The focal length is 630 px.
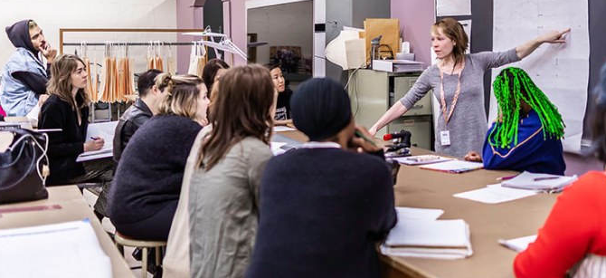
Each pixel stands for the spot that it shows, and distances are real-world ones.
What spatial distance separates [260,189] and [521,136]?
1.44m

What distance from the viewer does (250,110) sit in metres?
2.04

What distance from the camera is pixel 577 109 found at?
3430 millimetres

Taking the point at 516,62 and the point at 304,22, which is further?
the point at 304,22

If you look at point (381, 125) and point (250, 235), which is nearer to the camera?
point (250, 235)

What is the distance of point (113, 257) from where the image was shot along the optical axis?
186 centimetres

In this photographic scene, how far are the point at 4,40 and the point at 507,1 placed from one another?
7033mm

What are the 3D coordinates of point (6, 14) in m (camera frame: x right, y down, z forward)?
(-4.04, -1.70, 8.55)

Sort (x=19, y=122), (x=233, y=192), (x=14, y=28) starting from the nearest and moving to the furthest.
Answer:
(x=233, y=192) < (x=19, y=122) < (x=14, y=28)

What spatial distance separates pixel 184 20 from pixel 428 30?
5525 millimetres

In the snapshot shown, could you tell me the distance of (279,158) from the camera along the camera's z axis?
174cm

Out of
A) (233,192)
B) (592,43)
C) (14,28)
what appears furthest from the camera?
(14,28)

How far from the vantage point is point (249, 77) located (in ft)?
6.65

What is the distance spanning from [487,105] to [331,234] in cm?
286

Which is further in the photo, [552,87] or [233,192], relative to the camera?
[552,87]

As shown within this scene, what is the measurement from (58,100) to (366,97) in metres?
2.54

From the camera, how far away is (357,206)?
1.62 m

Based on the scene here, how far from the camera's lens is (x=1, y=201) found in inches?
92.8

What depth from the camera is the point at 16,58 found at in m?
4.63

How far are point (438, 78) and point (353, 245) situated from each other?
226cm

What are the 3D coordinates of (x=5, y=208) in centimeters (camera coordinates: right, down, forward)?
(-109, 26, 231)

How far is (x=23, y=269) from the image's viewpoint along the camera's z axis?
167 centimetres

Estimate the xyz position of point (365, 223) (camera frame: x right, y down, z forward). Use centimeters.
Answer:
(16, 22, 164)
